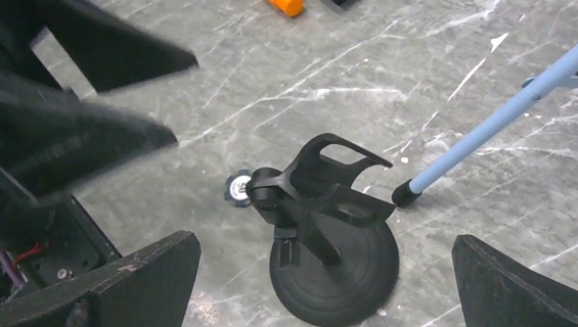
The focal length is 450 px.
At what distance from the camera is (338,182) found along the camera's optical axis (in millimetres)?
236

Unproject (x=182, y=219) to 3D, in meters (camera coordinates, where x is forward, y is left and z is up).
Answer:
(0.463, 0.106, -0.057)

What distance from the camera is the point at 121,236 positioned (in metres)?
0.478

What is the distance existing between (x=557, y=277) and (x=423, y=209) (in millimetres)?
122

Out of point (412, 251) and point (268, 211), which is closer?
point (268, 211)

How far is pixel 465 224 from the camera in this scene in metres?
0.371

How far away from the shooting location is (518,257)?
34.6 cm

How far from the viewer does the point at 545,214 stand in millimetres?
353

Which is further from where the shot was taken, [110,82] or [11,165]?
[110,82]

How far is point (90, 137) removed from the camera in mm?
244

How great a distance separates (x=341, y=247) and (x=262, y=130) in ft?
0.537

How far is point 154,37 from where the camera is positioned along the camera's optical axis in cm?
30.4

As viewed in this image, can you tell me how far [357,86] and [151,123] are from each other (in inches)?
10.68

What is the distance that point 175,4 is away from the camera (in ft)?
1.999

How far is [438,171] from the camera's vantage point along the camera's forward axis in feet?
1.136

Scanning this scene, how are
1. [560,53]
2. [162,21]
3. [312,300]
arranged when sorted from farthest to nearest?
[162,21], [560,53], [312,300]

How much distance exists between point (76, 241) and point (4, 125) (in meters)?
0.276

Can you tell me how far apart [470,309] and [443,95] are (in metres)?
0.345

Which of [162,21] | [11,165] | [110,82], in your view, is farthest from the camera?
[162,21]

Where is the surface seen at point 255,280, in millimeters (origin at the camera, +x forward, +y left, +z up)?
(410, 30, -108)

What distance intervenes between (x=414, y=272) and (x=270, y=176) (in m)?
0.199

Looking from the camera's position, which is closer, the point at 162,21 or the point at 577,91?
the point at 577,91

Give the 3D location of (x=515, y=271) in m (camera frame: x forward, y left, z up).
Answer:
(0.099, -0.054, -0.026)
